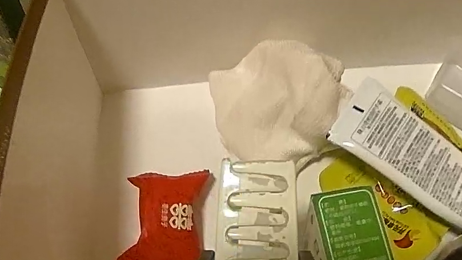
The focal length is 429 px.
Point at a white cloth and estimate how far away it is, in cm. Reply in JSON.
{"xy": [276, 104], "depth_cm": 24.9}
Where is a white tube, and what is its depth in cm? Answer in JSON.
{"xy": [430, 161], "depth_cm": 22.7}
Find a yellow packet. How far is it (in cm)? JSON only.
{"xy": [407, 235], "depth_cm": 22.8}
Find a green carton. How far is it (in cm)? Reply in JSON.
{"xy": [350, 235], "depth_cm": 18.1}
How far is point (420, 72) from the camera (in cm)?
30.9
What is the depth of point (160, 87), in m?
0.292
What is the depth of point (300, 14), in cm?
25.4
